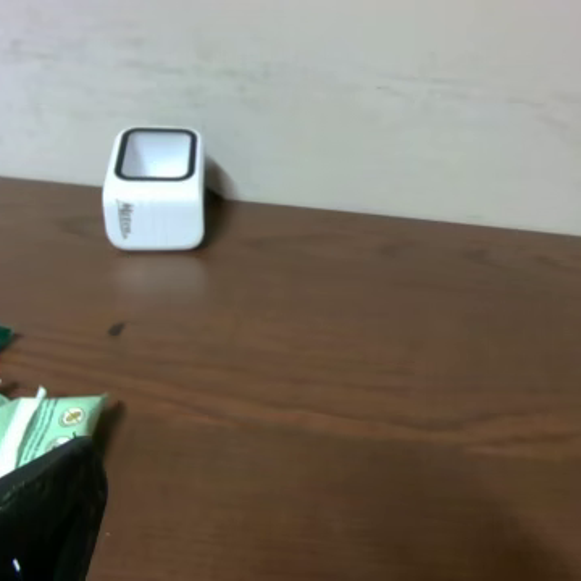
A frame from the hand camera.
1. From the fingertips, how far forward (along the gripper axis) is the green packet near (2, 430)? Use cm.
Something like 14.1 centimetres.
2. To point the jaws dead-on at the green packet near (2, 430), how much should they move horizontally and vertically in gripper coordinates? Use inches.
The gripper should go 7.3 inches to the left and 4.2 inches down.
